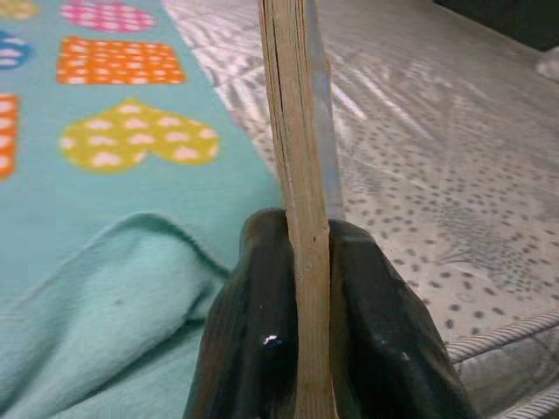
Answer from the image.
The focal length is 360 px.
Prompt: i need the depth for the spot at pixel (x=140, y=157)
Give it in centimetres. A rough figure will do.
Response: It's 29 cm away.

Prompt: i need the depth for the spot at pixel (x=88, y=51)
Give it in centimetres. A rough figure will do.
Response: It's 43 cm away.

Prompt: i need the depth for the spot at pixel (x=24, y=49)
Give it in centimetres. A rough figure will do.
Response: It's 40 cm away.

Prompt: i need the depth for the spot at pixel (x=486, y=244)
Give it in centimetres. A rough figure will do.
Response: It's 31 cm away.

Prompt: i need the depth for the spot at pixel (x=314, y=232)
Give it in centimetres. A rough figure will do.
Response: It's 8 cm away.

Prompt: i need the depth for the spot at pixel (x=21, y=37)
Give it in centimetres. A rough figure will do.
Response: It's 42 cm away.

